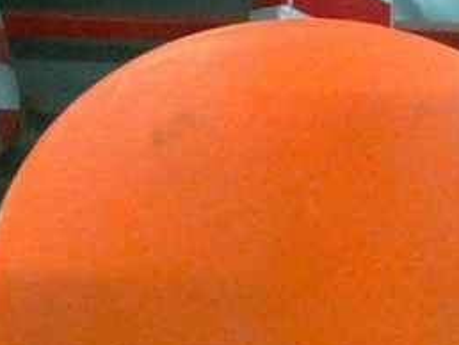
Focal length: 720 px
[request] Checking: how far is the surface at (162, 148) from the surface at (376, 87)?
[reply] 27 mm
[request] the depth at the surface at (219, 34)?
[reply] 94 mm
[request] Depth to the surface at (376, 87), please.
[reply] 86 mm
[request] Which sits further from the lens, the surface at (104, 290) or the surface at (319, 15)?
[reply] the surface at (319, 15)
[request] I want to know how far the surface at (255, 273) is from the camera.
[reply] 74 mm
[request] Estimate depth: the surface at (162, 148).
[reply] 81 mm
[request] How much distance separates the camera from the surface at (82, 262)?
[reply] 77 mm
[request] Measure the straight-line distance from the surface at (82, 262) to the surface at (255, 273).
[reply] 18 mm
